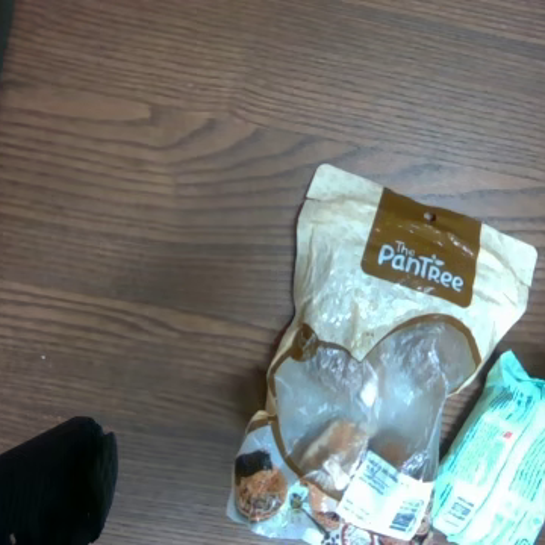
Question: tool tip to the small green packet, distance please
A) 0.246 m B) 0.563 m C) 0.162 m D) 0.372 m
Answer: A

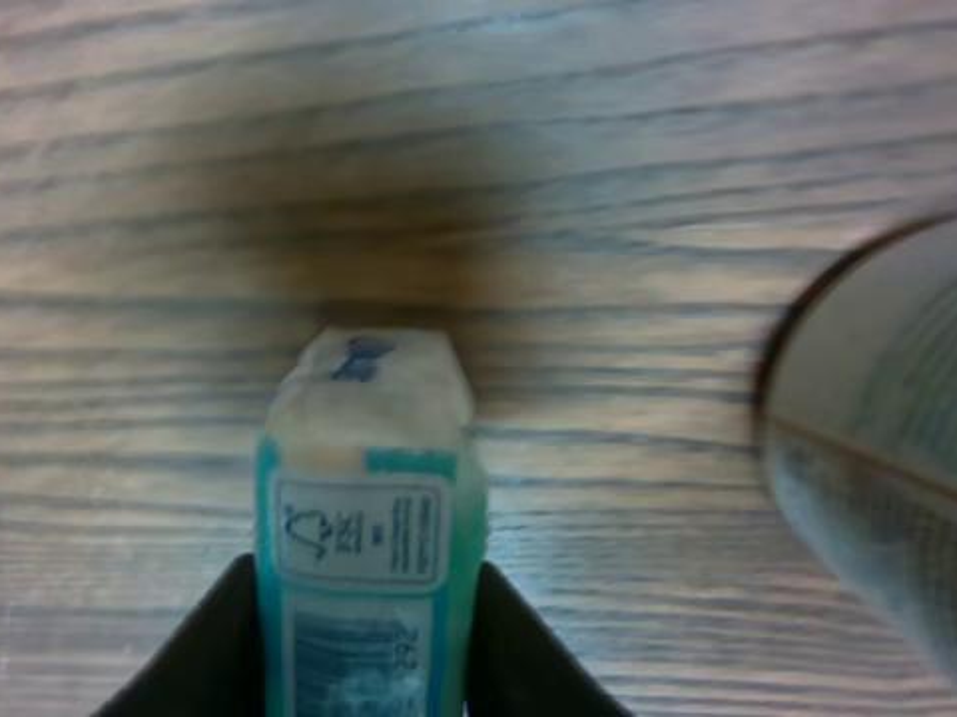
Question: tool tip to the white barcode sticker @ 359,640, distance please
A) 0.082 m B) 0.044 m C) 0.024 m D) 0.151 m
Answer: C

